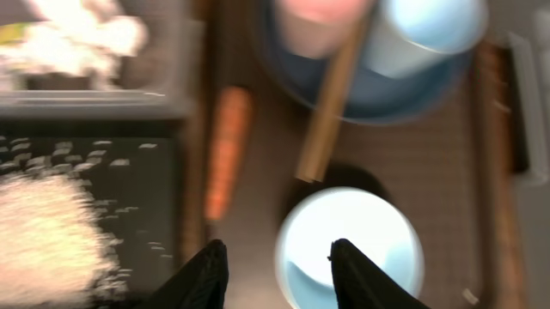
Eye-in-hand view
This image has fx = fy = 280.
1. Project the fingertip-to-light blue bowl at (342, 213) vector onto the approach axis: how long is it?
A) 148 millimeters B) 40 millimeters C) 77 millimeters D) 284 millimeters
A
2. What left-right shift would put the TCP in line with the light blue bowl at (342, 213)?
A) right: 64 millimeters B) left: 64 millimeters
A
